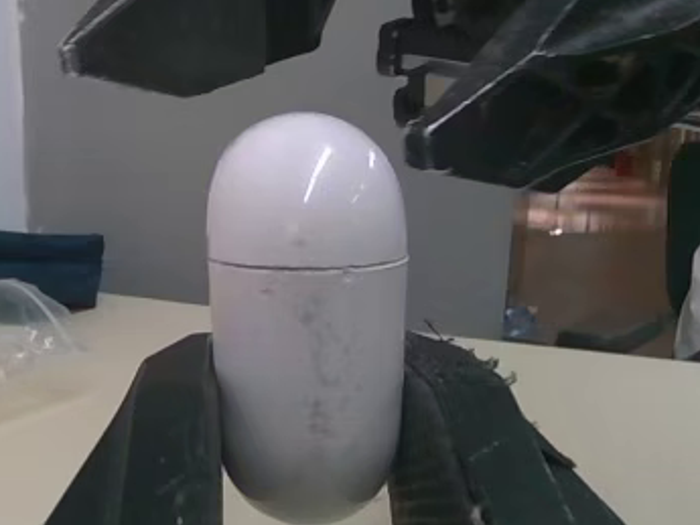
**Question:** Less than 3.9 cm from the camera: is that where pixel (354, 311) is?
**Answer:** No.

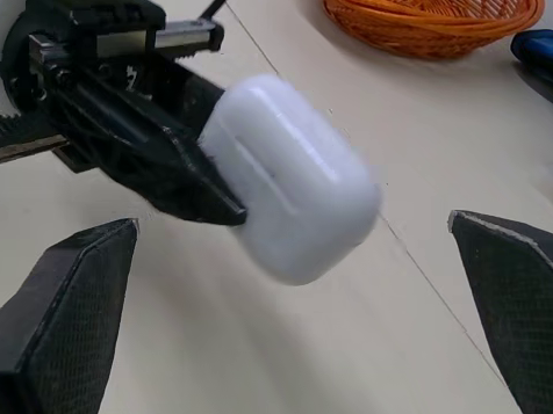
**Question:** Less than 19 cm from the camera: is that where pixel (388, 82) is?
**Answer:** No.

